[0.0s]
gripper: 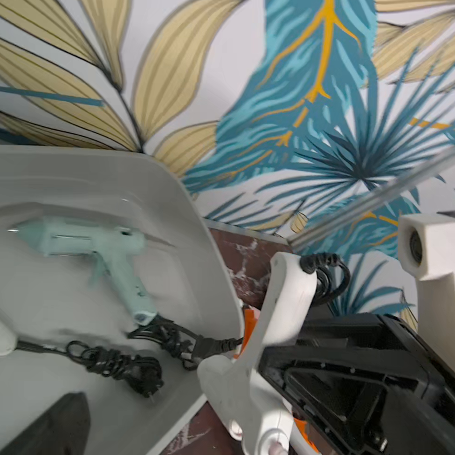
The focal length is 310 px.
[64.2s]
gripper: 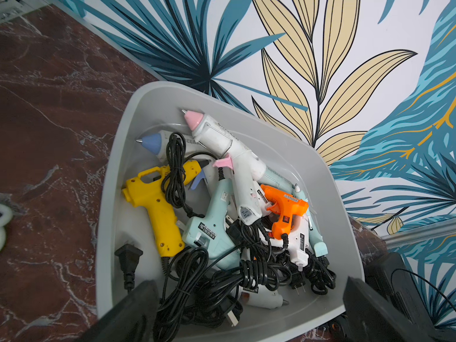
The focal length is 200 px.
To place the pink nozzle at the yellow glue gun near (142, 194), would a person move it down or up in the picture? down
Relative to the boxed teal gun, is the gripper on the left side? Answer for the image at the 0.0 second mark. no
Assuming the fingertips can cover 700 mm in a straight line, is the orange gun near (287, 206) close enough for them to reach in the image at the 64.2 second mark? yes
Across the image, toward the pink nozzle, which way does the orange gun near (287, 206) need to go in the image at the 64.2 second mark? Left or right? left
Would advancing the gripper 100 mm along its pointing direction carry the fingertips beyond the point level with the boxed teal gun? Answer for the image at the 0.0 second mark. no
